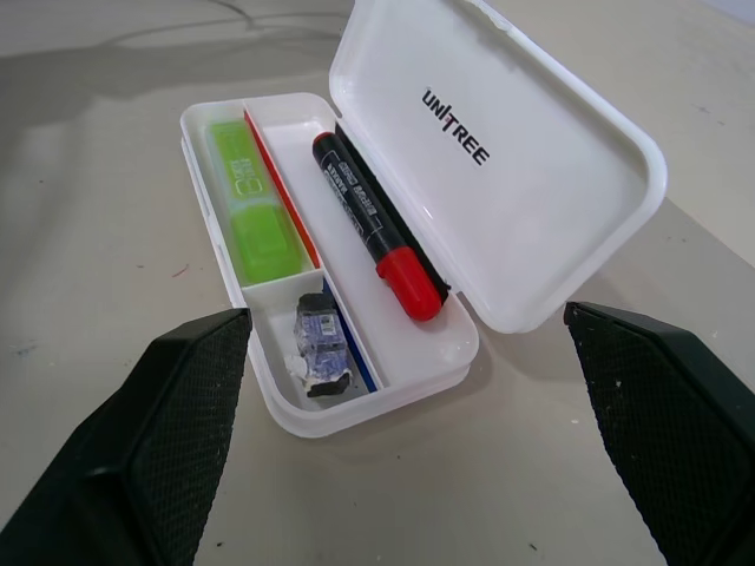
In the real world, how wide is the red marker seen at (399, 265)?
1.6 centimetres
